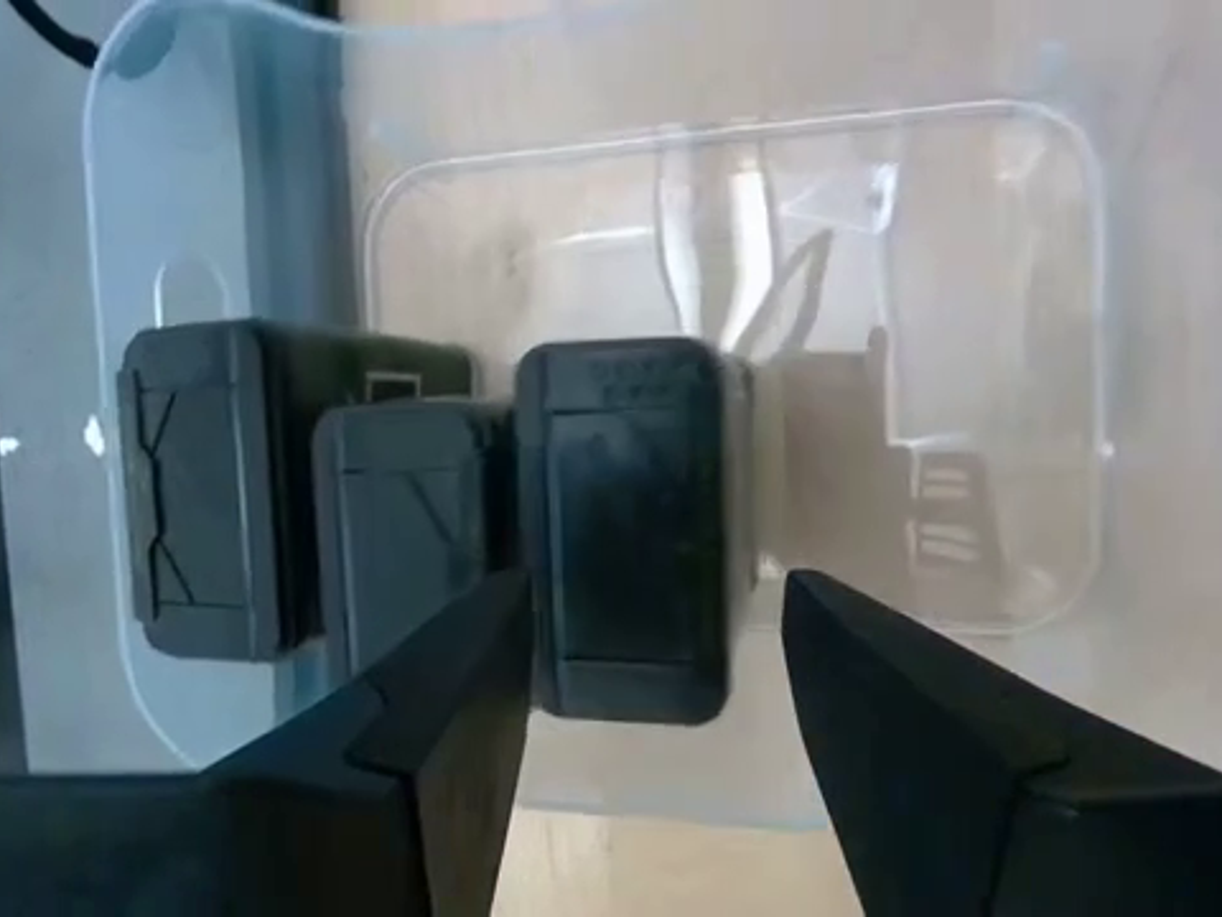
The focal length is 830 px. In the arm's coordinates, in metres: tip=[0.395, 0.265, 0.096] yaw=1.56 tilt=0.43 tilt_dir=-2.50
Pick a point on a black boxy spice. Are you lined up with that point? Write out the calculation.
Black boxy spice: at (630, 520)
Where the gripper would land: (674, 602)
Offset right in the picture ≈ -0.006 m
Offset up in the picture ≈ 0.011 m
Picture right, in the arm's axes = (cos(yaw), sin(yaw)) = (cos(1.56), sin(1.56)) = (0.011, 1.000)
Picture up, in the arm's axes = (-sin(yaw), cos(yaw)) = (-1.000, 0.011)
Move = offset right × picture right + offset up × picture up = -0.006 × (0.011, 1.000) + 0.011 × (-1.000, 0.011) = (-0.011, -0.006) m
Target = tip + move = (0.395, 0.265) + (-0.011, -0.006) = (0.384, 0.259) m
Distance to move = √((-0.011)² + (-0.006)²) = 0.013 m
Lined up (within 0.02 m)? 0.013 < 0.02, so yes
